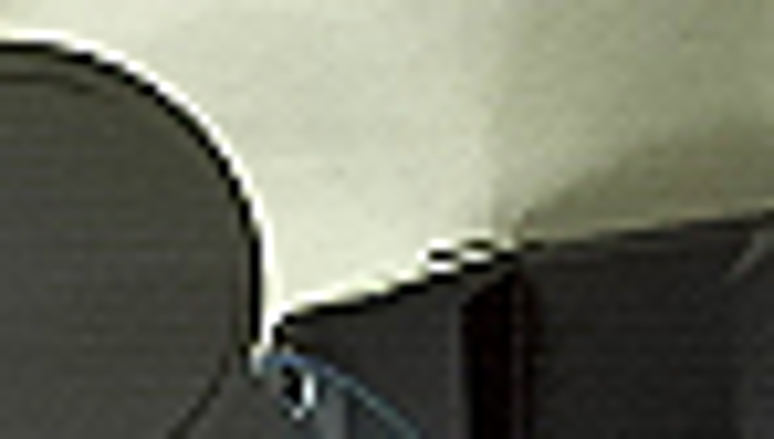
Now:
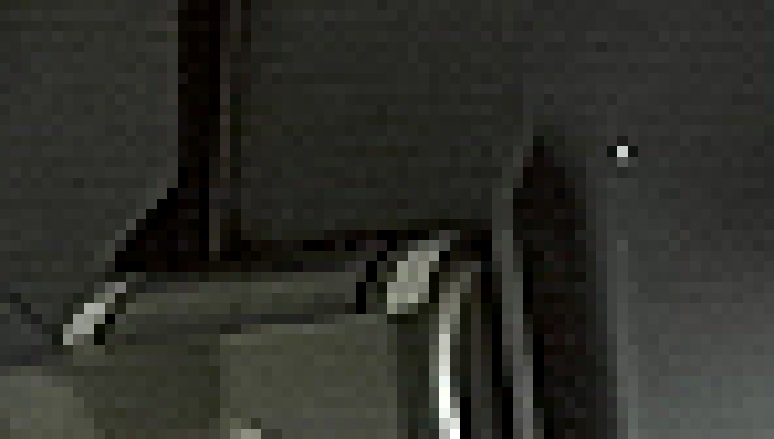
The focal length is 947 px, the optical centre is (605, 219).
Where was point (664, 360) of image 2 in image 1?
out of view
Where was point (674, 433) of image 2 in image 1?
out of view
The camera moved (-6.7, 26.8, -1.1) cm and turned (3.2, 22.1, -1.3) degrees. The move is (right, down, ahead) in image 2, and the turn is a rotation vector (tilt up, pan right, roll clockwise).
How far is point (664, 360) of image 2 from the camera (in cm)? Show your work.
In image 1: out of view, so can't triangulate
Depth by eye ~ 39.6 cm
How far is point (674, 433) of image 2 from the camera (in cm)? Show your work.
In image 1: out of view, so can't triangulate
Depth by eye ~ 39.1 cm
